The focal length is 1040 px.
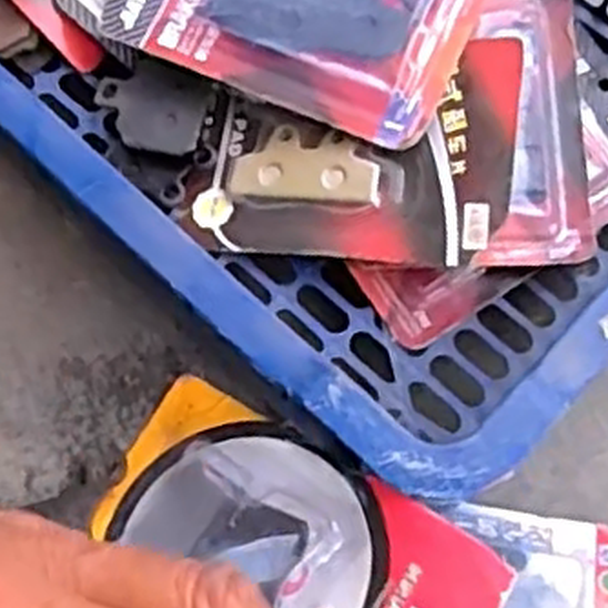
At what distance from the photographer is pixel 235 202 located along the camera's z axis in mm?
466

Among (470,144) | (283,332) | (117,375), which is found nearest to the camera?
(283,332)

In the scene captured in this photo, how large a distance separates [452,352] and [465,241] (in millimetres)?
52

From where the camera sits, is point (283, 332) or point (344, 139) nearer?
point (283, 332)

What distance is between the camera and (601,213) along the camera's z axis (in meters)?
0.46

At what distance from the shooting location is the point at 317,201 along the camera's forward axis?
451 millimetres

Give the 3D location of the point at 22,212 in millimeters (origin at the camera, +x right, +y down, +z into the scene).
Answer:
(-142, -47, 527)

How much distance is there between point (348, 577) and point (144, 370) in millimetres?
135

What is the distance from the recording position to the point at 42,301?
0.51 m

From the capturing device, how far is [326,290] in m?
0.46

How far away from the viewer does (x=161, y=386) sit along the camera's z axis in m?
0.49

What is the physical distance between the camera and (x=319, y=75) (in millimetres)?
444

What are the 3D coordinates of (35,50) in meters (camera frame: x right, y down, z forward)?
(-0.130, -0.123, 0.499)

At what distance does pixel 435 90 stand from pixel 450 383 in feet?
0.41

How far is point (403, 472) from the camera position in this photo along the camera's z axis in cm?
35.1

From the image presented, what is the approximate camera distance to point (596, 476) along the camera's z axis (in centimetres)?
47.1

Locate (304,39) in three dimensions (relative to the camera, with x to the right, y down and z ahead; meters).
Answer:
(0.000, -0.116, 0.446)

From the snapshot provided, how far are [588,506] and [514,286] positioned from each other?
10.3 centimetres

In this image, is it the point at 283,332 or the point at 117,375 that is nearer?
the point at 283,332

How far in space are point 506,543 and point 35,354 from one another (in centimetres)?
23.0

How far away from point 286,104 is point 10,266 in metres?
0.17

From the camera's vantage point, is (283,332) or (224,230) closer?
(283,332)

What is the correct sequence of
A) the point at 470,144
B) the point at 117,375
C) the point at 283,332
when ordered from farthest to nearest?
the point at 117,375 > the point at 470,144 > the point at 283,332
